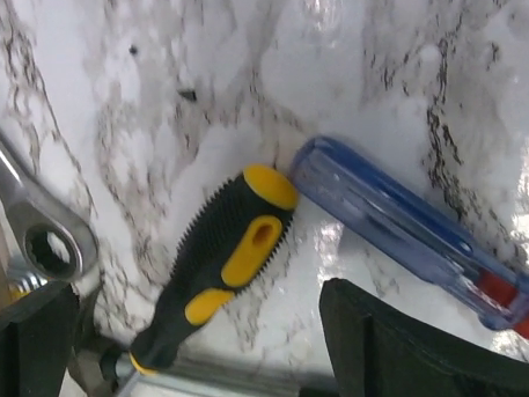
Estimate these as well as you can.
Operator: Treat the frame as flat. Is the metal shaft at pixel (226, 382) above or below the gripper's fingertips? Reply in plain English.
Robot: In the frame, the metal shaft at pixel (226, 382) is below the gripper's fingertips.
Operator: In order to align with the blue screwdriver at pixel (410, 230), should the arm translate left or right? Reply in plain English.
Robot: Horizontally, the blue screwdriver at pixel (410, 230) is offset from the gripper to the right.
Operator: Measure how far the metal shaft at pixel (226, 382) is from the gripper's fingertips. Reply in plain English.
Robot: The metal shaft at pixel (226, 382) sits 68 millimeters from the gripper's fingertips.
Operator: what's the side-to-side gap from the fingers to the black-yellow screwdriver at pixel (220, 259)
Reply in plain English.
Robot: The lateral shift required before the jaws line up with the black-yellow screwdriver at pixel (220, 259) is 7 millimeters right.
